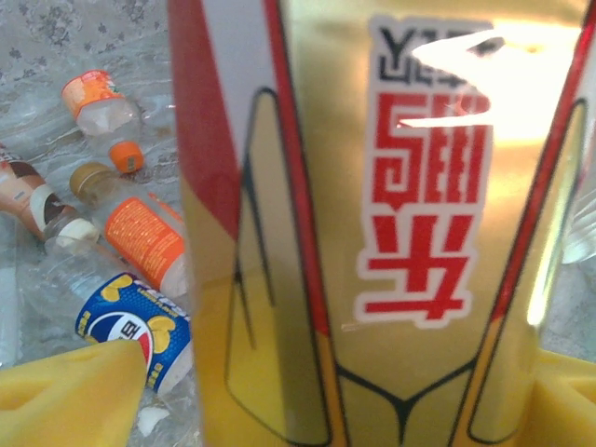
**Question:** Is the gold bottle at 391,242 inside 8.2 cm of the manipulator's finger tips? Return a boolean.
**Answer:** true

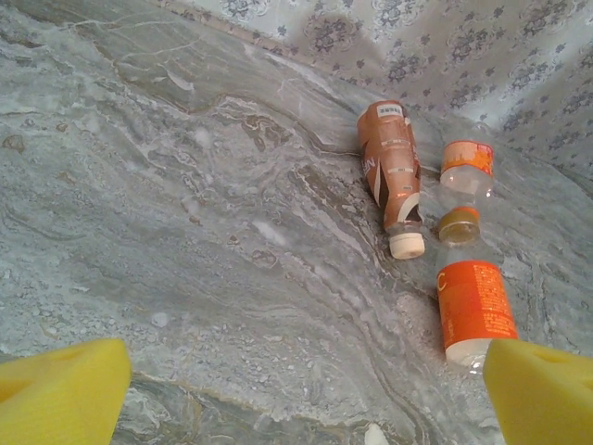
**Question:** Is the brown-label bottle at 389,167 inside 70 cm of the manipulator's finger tips? Return a boolean.
**Answer:** true

